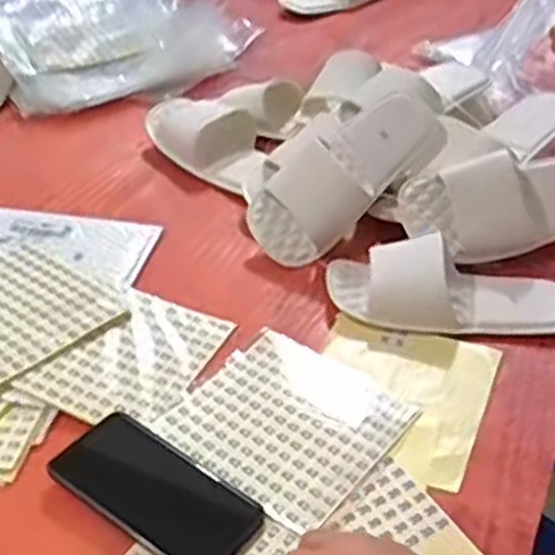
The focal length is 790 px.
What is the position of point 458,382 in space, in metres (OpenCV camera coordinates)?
(0.160, 0.093, 0.683)

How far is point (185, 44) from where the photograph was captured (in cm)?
120.3

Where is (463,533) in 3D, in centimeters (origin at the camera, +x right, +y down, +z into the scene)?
(13.6, 18.9, 56.0)

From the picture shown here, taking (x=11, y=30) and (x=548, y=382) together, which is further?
(x=11, y=30)

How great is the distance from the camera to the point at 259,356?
0.721 meters

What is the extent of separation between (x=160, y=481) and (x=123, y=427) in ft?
0.201

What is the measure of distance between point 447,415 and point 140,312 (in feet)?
0.996

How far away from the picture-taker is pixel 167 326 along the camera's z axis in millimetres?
751

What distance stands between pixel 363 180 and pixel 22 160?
17.04 inches

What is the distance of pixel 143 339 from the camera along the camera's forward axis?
2.419 ft

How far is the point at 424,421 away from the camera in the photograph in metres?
0.653

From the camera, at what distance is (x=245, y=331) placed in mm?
753

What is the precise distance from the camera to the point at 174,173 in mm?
967

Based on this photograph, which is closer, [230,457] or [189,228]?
[230,457]

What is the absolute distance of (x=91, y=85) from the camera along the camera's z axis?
1.100m

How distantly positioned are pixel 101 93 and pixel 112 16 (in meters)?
0.267

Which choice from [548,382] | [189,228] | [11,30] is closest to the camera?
[548,382]

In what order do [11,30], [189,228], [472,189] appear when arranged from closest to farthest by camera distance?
[472,189]
[189,228]
[11,30]

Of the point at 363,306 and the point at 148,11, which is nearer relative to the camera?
the point at 363,306

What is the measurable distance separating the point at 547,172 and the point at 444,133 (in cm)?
12.4

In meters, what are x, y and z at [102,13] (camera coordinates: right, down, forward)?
(-0.266, -0.405, 1.319)

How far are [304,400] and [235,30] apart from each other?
68.5 centimetres

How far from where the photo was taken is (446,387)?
67.9 centimetres
